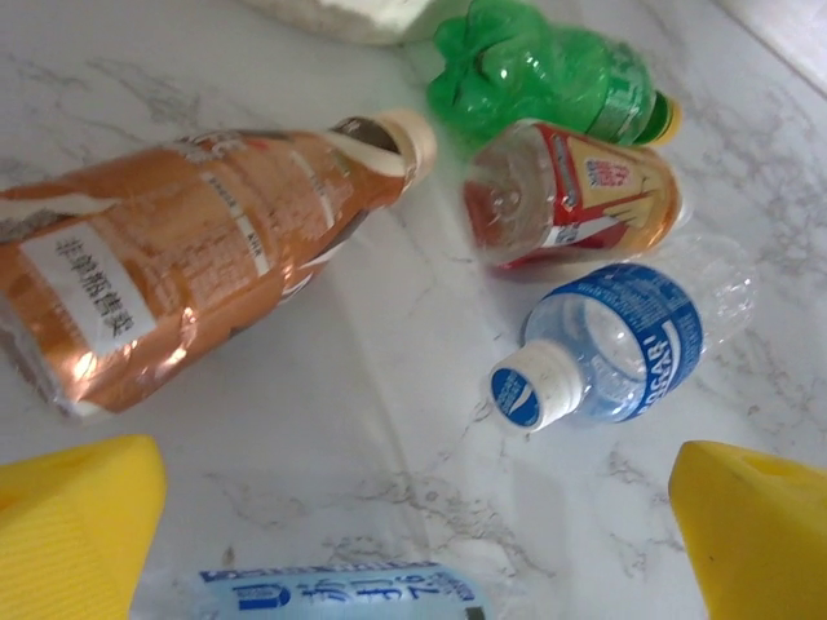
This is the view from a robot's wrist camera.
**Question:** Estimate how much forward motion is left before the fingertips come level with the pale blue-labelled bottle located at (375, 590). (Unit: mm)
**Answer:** It's 11mm.

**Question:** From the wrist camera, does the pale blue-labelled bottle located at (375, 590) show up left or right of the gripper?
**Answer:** Left, judging by the image.

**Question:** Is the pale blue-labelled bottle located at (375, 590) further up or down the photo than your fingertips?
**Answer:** In the photo, the pale blue-labelled bottle located at (375, 590) appears further down.

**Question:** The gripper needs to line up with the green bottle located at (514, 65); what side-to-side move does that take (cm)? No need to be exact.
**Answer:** 4cm right or so.

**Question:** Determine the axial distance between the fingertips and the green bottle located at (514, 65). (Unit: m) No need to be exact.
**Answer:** The green bottle located at (514, 65) is 0.17m ahead.

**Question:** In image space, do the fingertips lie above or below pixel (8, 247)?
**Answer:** In the image, the fingertips are below pixel (8, 247).

